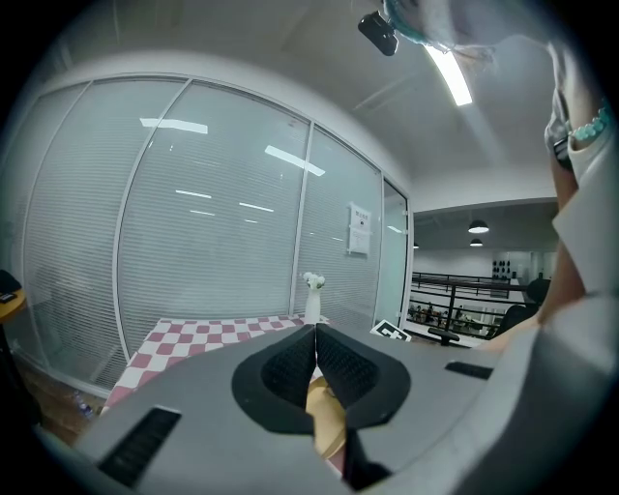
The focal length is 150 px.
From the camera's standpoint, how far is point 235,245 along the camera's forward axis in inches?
31.20

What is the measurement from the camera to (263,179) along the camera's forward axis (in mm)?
881

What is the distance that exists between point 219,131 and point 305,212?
2.698 ft

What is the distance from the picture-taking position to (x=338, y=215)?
4.042 ft

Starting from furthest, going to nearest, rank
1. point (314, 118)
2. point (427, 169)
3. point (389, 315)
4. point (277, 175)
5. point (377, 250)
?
point (427, 169) → point (389, 315) → point (377, 250) → point (314, 118) → point (277, 175)

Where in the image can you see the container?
[327, 416]

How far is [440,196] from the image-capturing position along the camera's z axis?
1.86 m

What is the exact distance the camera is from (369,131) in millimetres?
1592

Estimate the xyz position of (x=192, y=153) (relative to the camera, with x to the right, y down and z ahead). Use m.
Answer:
(-0.698, -0.565, 0.627)

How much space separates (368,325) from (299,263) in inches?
46.20

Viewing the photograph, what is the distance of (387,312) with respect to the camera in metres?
1.82

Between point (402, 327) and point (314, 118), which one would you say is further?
point (402, 327)

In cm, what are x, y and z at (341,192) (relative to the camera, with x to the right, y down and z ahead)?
(27.9, -50.8, 126.0)

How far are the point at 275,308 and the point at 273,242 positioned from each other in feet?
1.45

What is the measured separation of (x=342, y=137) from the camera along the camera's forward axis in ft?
4.14

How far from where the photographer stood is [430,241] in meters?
5.15

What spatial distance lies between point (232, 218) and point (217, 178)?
26.1cm

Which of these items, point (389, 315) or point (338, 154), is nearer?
point (338, 154)
